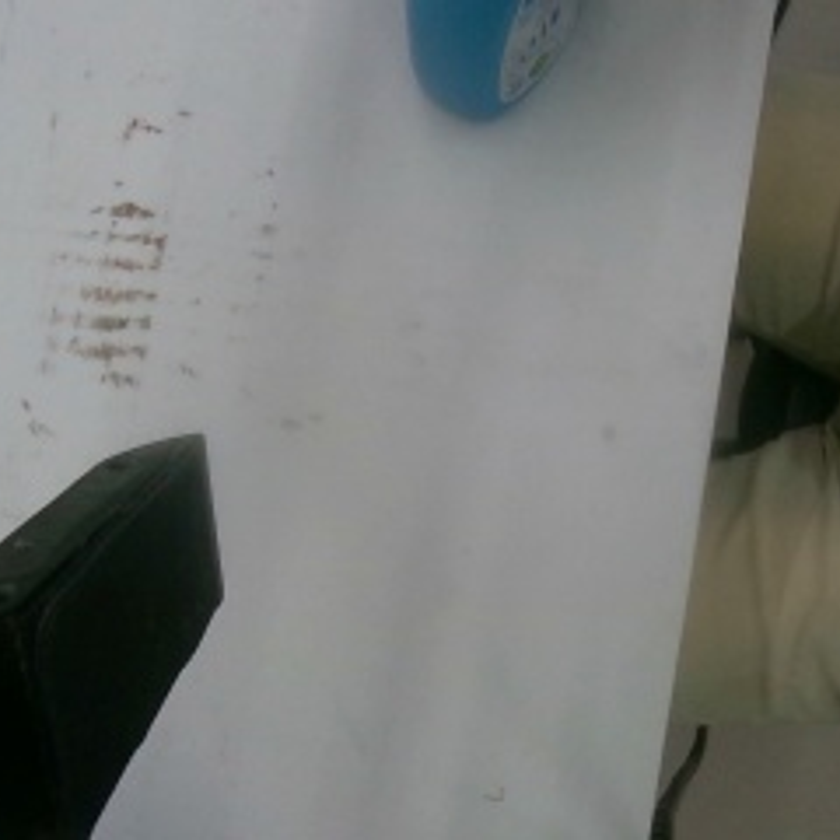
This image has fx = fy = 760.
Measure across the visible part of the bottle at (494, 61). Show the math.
Physical size ~ 5.2 cm
Endpoints: (411, 61), (551, 61)
Size in pixels = 551 - 411 = 140 px
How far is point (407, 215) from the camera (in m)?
0.298
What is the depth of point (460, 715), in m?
0.291
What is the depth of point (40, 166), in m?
0.299
